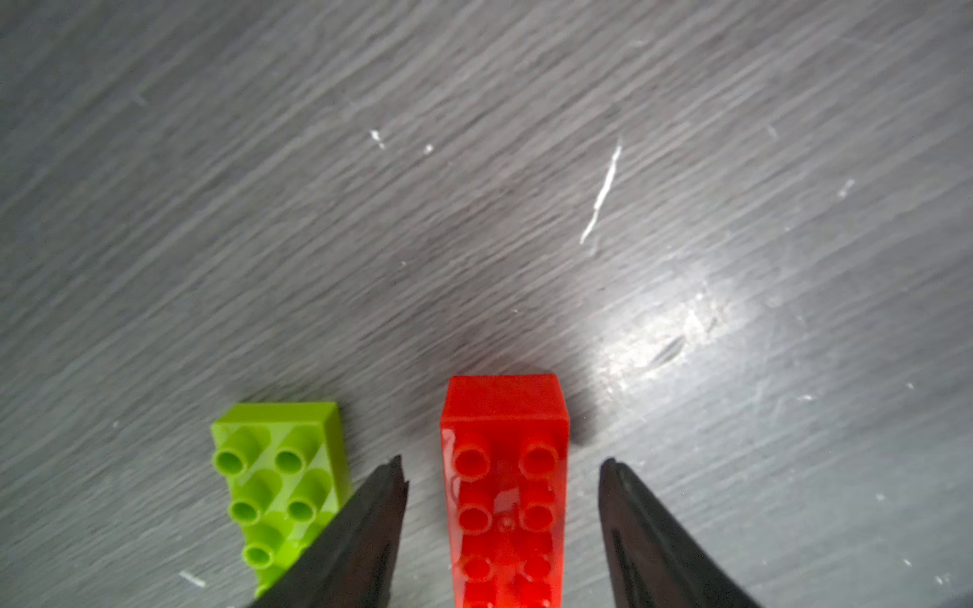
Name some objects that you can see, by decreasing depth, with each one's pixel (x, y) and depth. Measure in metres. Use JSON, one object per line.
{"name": "green toy brick", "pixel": [284, 466], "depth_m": 0.090}
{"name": "red toy brick", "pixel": [504, 439], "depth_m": 0.082}

